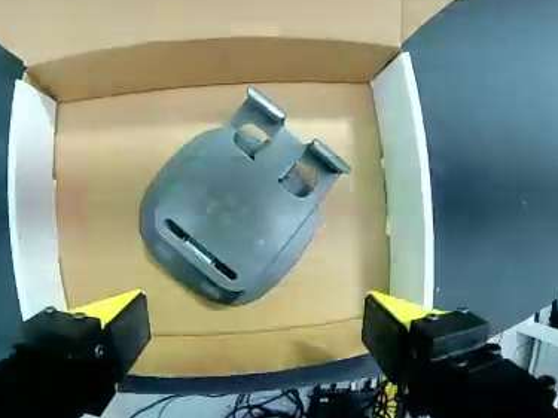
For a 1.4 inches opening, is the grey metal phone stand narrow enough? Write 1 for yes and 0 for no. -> 0
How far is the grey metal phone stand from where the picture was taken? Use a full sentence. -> The image puts the grey metal phone stand at a depth of 5.4 inches.
